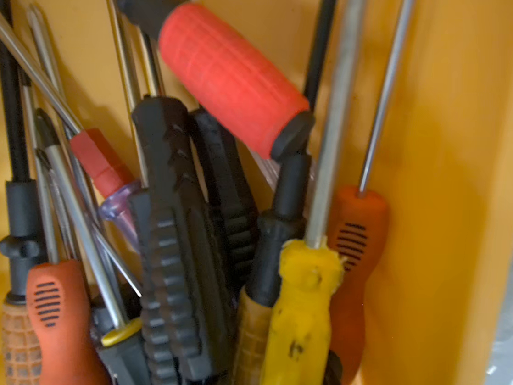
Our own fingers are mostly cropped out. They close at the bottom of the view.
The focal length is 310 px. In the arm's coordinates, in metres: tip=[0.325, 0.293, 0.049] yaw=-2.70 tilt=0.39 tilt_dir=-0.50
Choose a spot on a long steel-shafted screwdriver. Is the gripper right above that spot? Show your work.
Long steel-shafted screwdriver: at (293, 336)
Spot straight below the gripper: (263, 384)
Offset right in the picture ≈ 0.011 m
Offset up in the picture ≈ 0.026 m
Picture right, in the arm's axes = (cos(yaw), sin(yaw)) = (cos(-2.70), sin(-2.70)) = (-0.904, -0.427)
Picture up, in the arm's axes = (-sin(yaw), cos(yaw)) = (0.427, -0.904)
Move = offset right × picture right + offset up × picture up = 0.011 × (-0.904, -0.427) + 0.026 × (0.427, -0.904) = (0.001, -0.028) m
Target = tip + move = (0.325, 0.293) + (0.001, -0.028) = (0.326, 0.265) m
Length of the move = √(0.001² + (-0.028)²) = 0.028 m
Lined up (within 0.02 m)? 0.028 ≥ 0.02, so no
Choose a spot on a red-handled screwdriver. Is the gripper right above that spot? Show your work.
Red-handled screwdriver: at (231, 75)
Spot straight below the gripper: (263, 384)
Offset right in the picture ≈ -0.008 m
Offset up in the picture ≈ 0.083 m
Picture right, in the arm's axes = (cos(yaw), sin(yaw)) = (cos(-2.70), sin(-2.70)) = (-0.904, -0.427)
Picture up, in the arm's axes = (-sin(yaw), cos(yaw)) = (0.427, -0.904)
Move = offset right × picture right + offset up × picture up = -0.008 × (-0.904, -0.427) + 0.083 × (0.427, -0.904) = (0.043, -0.072) m
Target = tip + move = (0.325, 0.293) + (0.043, -0.072) = (0.368, 0.221) m
Length of the move = √(0.043² + (-0.072)²) = 0.084 m
Lined up (within 0.02 m)? 0.084 ≥ 0.02, so no
